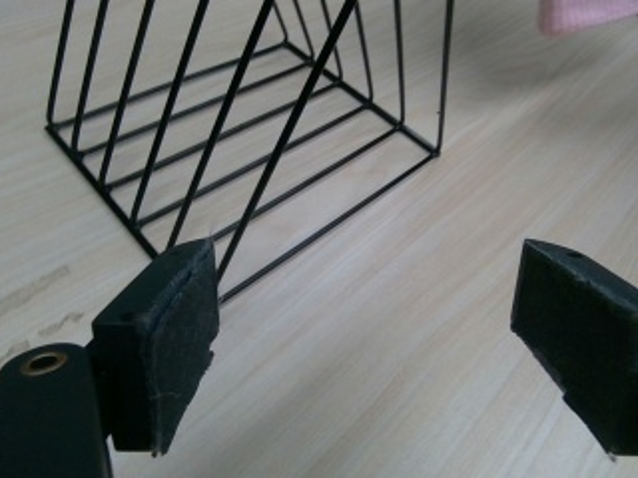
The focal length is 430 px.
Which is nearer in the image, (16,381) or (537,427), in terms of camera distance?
(16,381)

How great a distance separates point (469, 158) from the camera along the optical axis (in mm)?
304

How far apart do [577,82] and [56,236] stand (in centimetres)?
42.9

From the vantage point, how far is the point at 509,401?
0.668 ft

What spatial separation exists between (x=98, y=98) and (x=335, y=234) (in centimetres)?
18.3

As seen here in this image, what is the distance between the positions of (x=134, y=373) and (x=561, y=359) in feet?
0.248

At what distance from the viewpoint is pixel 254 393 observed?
191 millimetres

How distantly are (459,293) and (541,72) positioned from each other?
268 mm

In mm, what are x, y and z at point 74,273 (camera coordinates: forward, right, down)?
(212, -119, 17)

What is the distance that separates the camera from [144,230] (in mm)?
232

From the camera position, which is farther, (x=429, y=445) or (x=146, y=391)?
(x=429, y=445)

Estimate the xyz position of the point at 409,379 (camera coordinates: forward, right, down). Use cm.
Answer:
(20.4, 4.3, 6.7)

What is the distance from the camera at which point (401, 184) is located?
27.9cm

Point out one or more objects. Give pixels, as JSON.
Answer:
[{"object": "wire rack", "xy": [246, 150]}]

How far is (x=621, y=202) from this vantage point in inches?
11.75

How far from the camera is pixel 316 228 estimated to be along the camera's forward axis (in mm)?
249

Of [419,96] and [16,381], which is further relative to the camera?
[419,96]

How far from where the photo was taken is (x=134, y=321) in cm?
6.5
